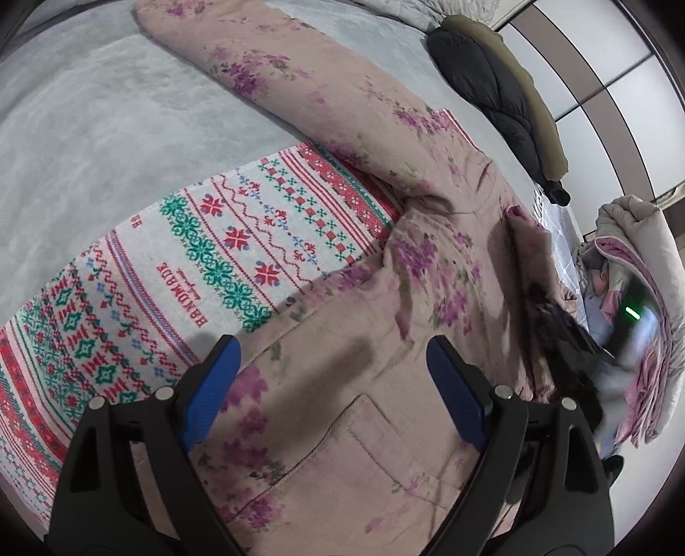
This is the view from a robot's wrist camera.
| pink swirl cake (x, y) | not in view |
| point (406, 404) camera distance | 136 millimeters |
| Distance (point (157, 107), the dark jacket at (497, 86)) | 709 millimeters |
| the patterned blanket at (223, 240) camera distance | 141 millimeters |
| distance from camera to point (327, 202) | 183 millimeters |
